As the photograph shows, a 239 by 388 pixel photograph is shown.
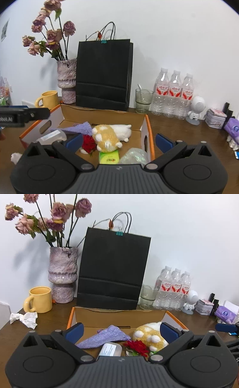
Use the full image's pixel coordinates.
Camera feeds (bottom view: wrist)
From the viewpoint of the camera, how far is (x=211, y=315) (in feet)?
1.99

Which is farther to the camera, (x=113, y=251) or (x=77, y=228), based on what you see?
(x=77, y=228)

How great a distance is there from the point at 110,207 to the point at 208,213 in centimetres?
60.2

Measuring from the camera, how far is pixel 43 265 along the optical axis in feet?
1.71

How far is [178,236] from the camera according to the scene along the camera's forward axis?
52.3 cm

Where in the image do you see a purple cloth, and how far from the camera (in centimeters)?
[105, 337], 31.7 centimeters

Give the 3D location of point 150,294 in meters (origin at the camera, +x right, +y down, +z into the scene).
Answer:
(0.150, 0.016, 0.561)

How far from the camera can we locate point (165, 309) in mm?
607

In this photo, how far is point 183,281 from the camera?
0.57 metres

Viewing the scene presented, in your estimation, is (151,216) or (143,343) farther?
(151,216)

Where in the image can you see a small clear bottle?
[110,350]

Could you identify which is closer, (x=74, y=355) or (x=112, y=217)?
(x=74, y=355)

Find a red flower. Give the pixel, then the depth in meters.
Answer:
[136, 347], 0.255 meters

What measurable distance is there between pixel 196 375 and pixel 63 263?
477mm

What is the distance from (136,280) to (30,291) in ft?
1.37

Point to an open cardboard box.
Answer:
(119, 314)

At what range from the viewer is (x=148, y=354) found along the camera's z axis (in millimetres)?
268

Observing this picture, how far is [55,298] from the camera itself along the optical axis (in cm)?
46.9

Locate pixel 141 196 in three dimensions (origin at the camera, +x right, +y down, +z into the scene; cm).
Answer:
(10.4, -46.2, 44.3)

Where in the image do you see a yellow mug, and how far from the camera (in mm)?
(39, 299), 359 mm

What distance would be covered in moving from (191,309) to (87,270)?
1.983 ft

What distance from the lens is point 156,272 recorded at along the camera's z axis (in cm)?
58.7

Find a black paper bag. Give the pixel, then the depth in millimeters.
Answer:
(113,270), 454 millimeters
